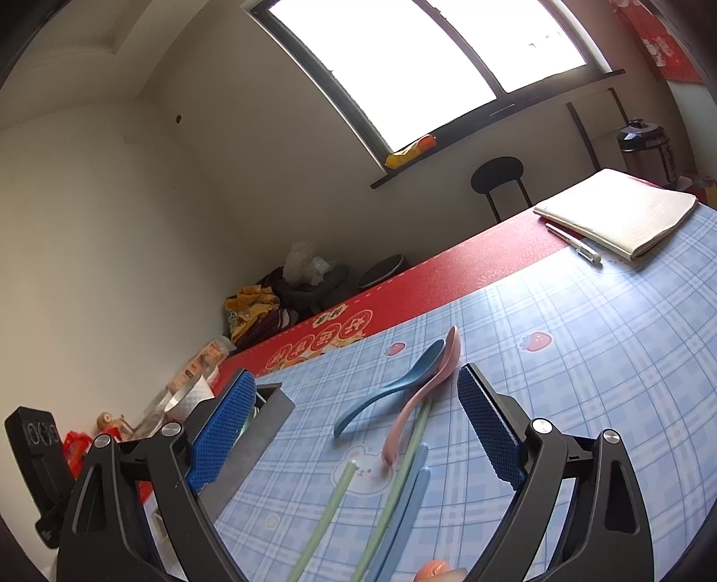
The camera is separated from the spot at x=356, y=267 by 137.8 cm.
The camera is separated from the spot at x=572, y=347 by 16.9 cm.
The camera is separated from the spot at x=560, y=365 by 16.6 cm.
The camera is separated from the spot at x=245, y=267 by 140.4 cm.
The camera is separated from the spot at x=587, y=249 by 22.6 cm.
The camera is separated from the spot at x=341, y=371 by 38.2 cm.
